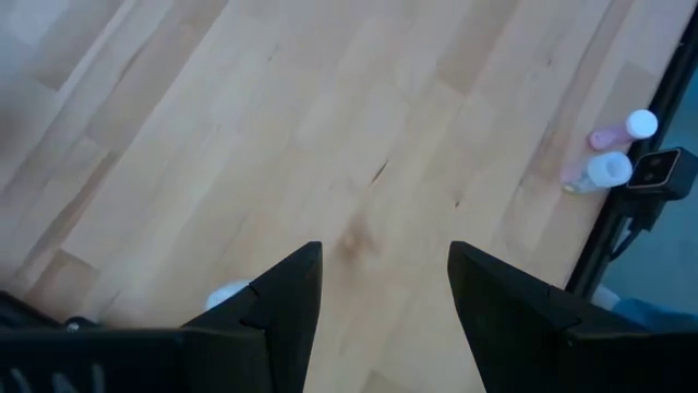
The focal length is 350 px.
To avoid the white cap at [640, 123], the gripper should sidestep left.
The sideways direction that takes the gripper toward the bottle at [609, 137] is right.
